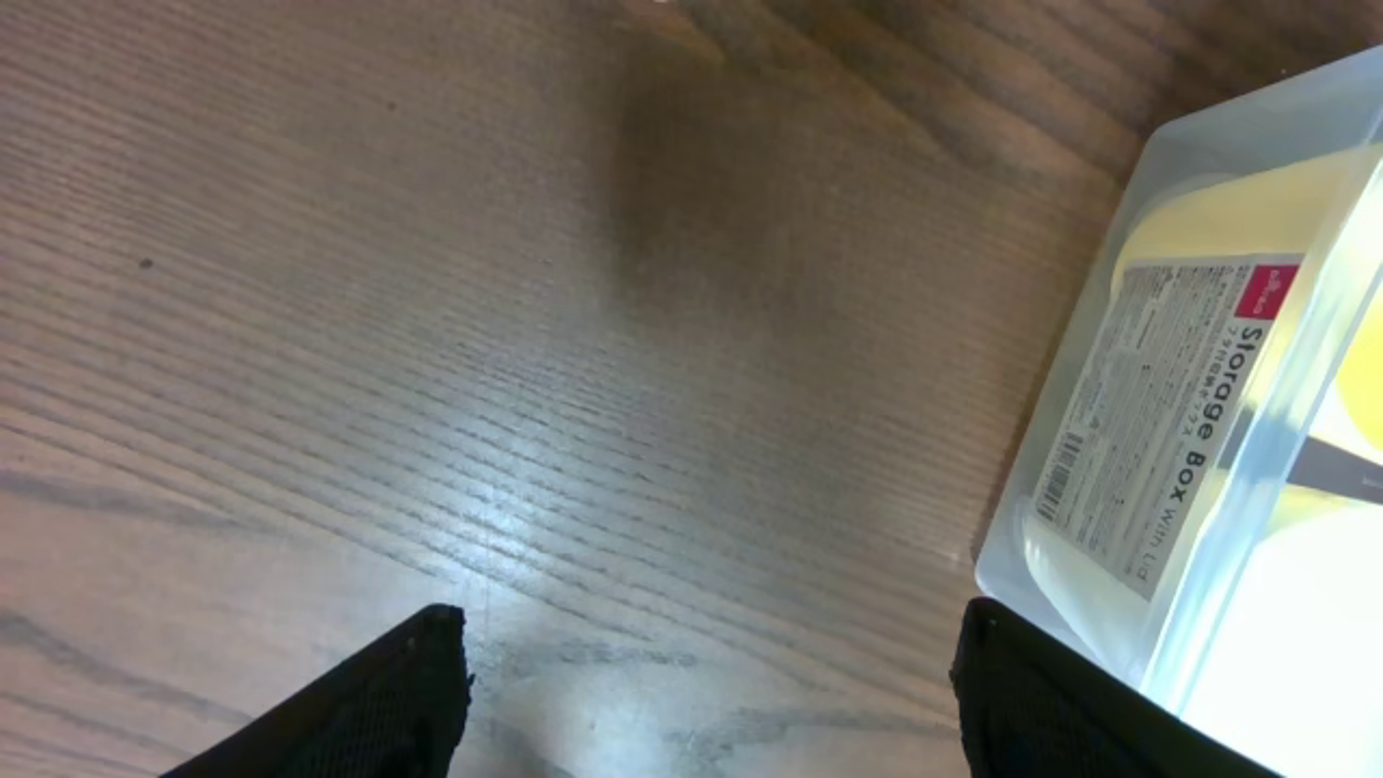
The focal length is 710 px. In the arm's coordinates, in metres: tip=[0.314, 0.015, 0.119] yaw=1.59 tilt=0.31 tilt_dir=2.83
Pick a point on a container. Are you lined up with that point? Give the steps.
Container: at (1189, 515)
Spot straight below the gripper: (653, 433)
Gap right in the picture ≈ 0.110 m
Gap up in the picture ≈ 0.000 m
Picture right, in the arm's axes = (cos(yaw), sin(yaw)) = (cos(1.59), sin(1.59)) = (-0.019, 1.000)
Picture up, in the arm's axes = (-sin(yaw), cos(yaw)) = (-1.000, -0.019)
Move = gap right × picture right + gap up × picture up = 0.110 × (-0.019, 1.000) + 0.000 × (-1.000, -0.019) = (-0.002, 0.110) m
Target = tip + move = (0.314, 0.015) + (-0.002, 0.110) = (0.312, 0.125) m
Distance to move = √((-0.002)² + 0.110²) = 0.110 m
Lined up (within 0.02 m)? 0.110 ≥ 0.02, so no
